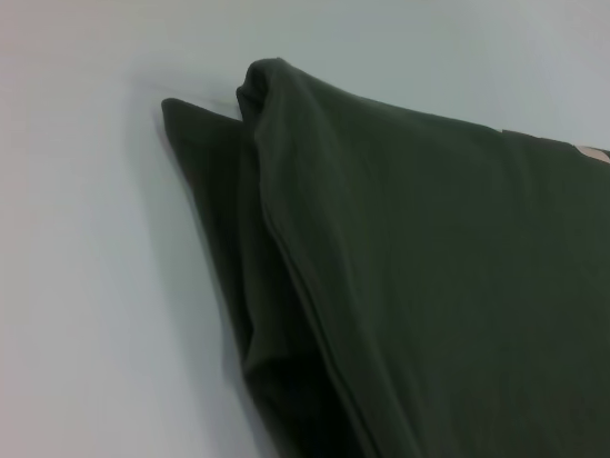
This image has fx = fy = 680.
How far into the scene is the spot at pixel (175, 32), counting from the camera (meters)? 0.323 meters from the camera.
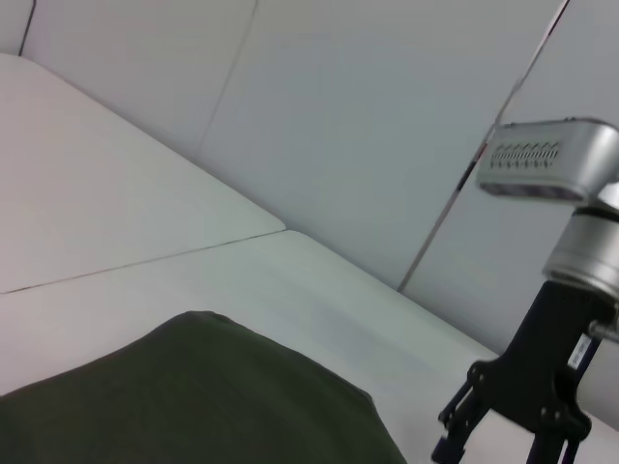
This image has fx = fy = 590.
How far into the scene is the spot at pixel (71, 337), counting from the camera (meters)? 0.407 meters from the camera.
